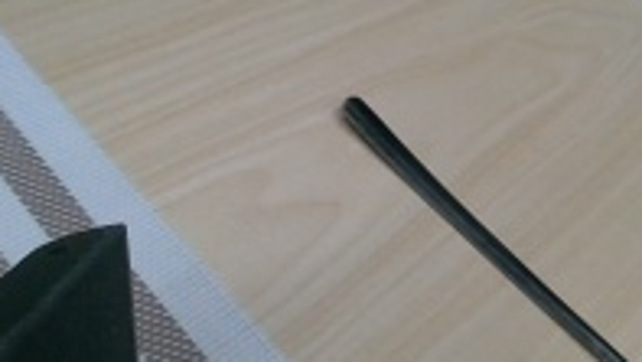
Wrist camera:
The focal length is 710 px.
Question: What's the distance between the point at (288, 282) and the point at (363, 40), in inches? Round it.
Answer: roughly 4 inches

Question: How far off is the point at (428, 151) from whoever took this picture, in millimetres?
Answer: 227 millimetres, roughly.

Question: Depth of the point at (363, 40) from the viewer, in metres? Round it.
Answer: Somewhere near 0.26 metres.

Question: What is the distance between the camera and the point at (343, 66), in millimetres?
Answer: Its depth is about 244 millimetres.

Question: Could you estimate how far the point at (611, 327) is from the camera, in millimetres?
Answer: It's 197 millimetres away.

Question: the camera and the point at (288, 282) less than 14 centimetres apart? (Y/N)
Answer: N

